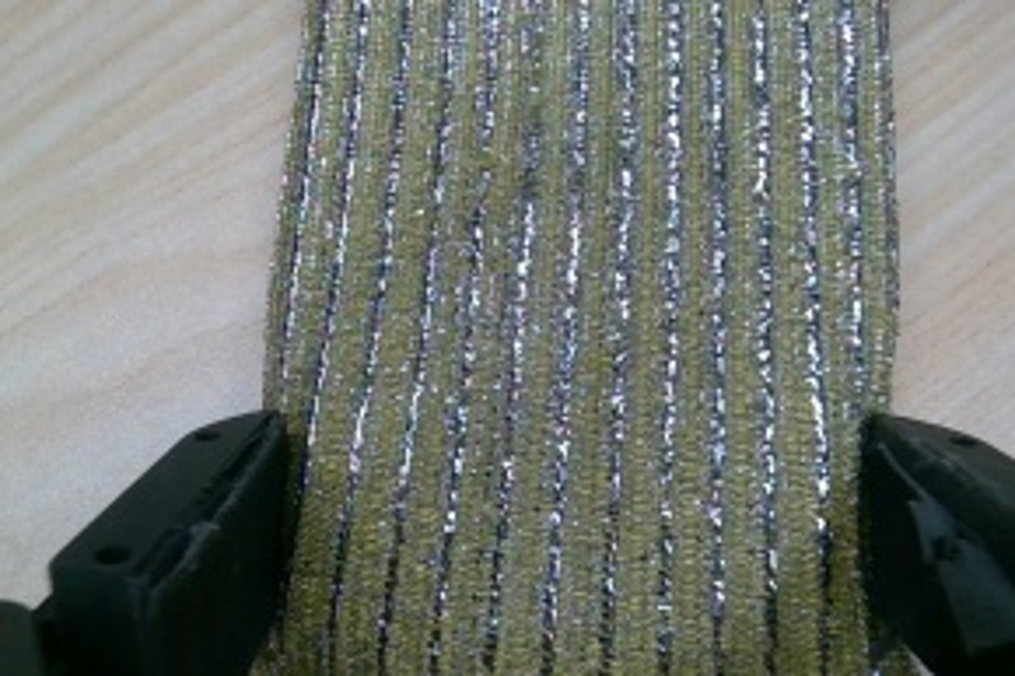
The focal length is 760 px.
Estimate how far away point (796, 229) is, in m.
0.096
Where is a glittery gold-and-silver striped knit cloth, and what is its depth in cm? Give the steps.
Position in the image: (582, 278)
Edge pixels: (271, 397), (883, 397)
Span in the image = 883 - 271 = 612 px
True span ≈ 7.6 cm
Distance from the camera = focal length × true span / span in the image = 760 × 7.6 / 612 = 9.4 cm
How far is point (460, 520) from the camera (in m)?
0.090
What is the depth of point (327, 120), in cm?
10.5
